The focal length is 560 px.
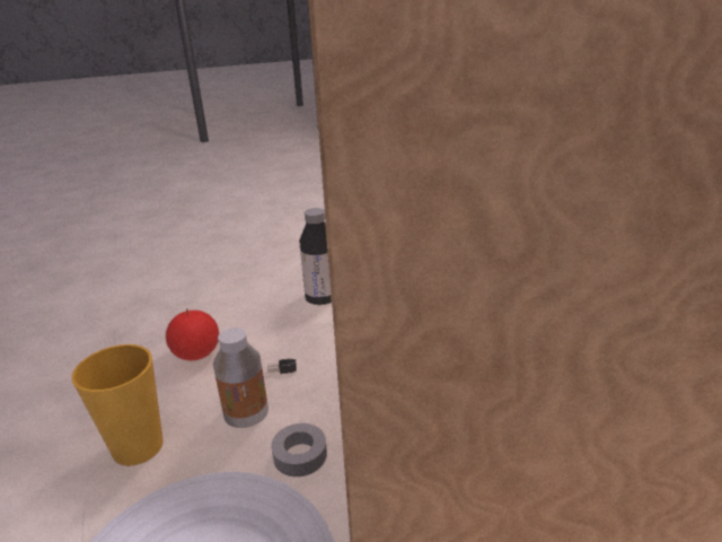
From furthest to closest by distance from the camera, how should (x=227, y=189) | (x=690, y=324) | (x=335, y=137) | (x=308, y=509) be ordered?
(x=227, y=189), (x=308, y=509), (x=690, y=324), (x=335, y=137)

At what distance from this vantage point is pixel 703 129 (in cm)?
28.4

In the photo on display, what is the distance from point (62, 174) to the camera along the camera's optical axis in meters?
1.52

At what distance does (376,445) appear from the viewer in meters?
0.42

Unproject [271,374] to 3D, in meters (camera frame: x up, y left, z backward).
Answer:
(-0.134, 0.117, -0.726)

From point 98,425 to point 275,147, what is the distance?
1.22 meters

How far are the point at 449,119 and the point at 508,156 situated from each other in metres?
0.04

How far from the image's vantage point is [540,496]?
422 mm

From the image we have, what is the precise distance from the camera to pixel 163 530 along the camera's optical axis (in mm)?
519

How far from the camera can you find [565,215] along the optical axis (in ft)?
1.03

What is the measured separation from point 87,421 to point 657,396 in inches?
23.82

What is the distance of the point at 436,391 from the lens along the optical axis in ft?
1.27

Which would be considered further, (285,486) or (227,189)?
(227,189)

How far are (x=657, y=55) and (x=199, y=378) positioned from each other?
0.62 metres

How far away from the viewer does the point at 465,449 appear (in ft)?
1.34

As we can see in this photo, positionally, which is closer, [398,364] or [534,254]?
[534,254]

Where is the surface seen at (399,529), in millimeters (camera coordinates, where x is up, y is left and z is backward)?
(-213, -32, -460)

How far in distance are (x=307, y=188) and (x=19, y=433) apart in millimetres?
839

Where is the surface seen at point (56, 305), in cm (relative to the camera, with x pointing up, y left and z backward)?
(-5.6, 49.2, -90.3)

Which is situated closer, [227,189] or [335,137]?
[335,137]

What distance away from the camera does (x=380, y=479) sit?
0.43 m

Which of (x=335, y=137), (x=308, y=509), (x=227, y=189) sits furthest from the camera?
(x=227, y=189)

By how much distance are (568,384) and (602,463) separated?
0.255ft
